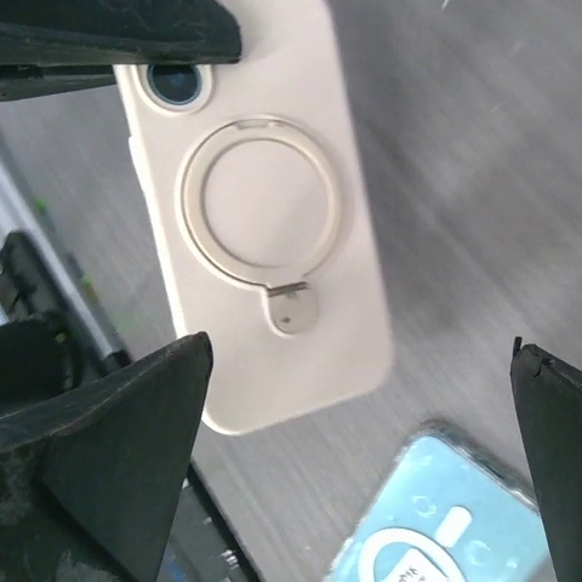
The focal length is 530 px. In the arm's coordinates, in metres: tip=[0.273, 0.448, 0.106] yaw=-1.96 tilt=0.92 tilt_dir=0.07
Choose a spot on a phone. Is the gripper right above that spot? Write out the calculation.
Phone: pixel (452, 524)
Going straight down, the gripper lands at: (462, 316)
Error right in the image ≈ 0.000 m
Error up in the image ≈ -0.092 m
Image right, in the arm's axes = (cos(yaw), sin(yaw)) = (cos(-1.96), sin(-1.96)) = (-0.379, -0.925)
Image up, in the arm's axes = (-sin(yaw), cos(yaw)) = (0.925, -0.379)
Move = error right · image right + error up · image up = 0.000 · (-0.379, -0.925) + (-0.092) · (0.925, -0.379) = (-0.085, 0.035) m
New position = tip + move = (0.273, 0.448) + (-0.085, 0.035) = (0.188, 0.483) m
Distance to move = √((-0.085)² + 0.035²) = 0.092 m
Lined up (within 0.02 m)? 0.092 ≥ 0.02, so no
